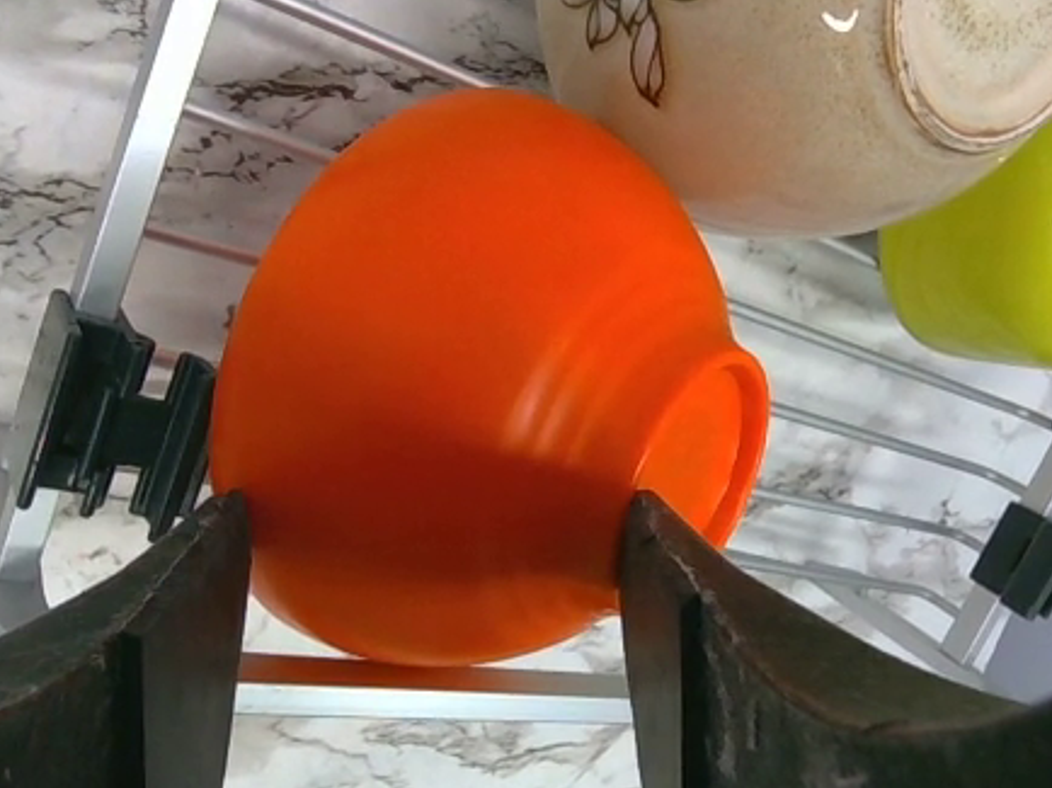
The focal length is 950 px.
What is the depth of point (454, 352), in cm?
12.7
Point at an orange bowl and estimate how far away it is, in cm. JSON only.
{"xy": [483, 350], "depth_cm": 12.7}
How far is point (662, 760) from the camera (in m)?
0.107
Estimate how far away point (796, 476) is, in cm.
34.9
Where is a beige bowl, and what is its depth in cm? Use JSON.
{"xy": [822, 3], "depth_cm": 14.1}
